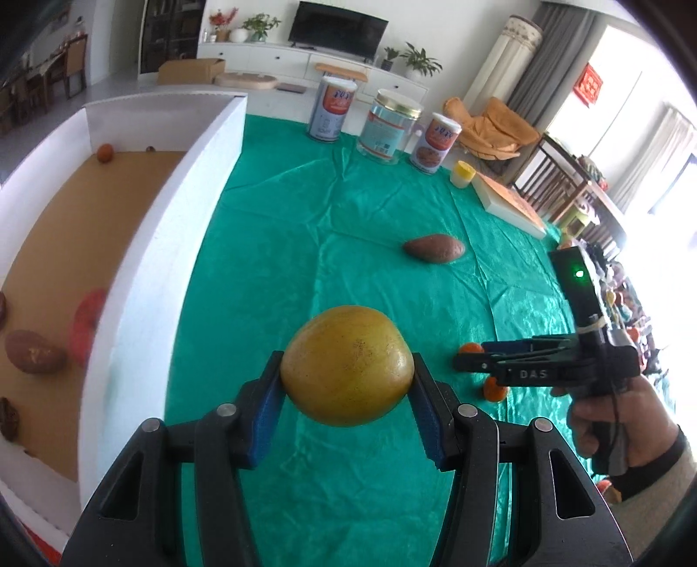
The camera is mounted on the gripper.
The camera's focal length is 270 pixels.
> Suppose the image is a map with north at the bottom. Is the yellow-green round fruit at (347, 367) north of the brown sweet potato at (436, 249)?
Yes
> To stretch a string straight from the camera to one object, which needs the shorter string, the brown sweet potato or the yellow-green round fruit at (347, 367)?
The yellow-green round fruit
